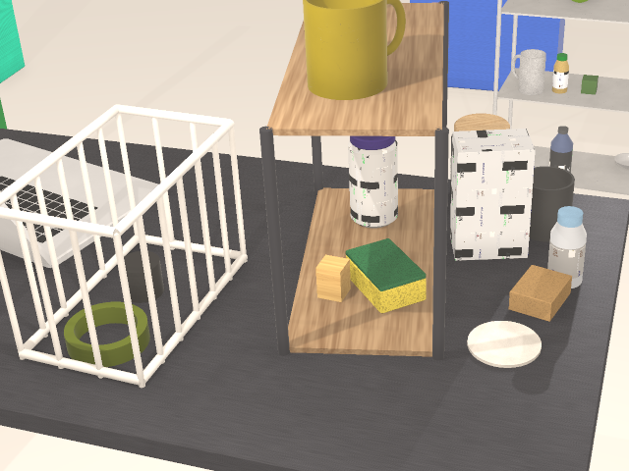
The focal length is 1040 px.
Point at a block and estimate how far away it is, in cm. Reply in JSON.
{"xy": [333, 278], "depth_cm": 128.2}
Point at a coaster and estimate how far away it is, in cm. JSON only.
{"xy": [504, 343], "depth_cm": 121.5}
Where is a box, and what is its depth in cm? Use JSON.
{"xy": [540, 292], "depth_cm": 125.9}
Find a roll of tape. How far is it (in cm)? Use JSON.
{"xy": [109, 350], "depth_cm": 121.0}
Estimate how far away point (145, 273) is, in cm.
115.5
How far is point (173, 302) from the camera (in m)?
1.23
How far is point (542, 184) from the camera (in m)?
1.44
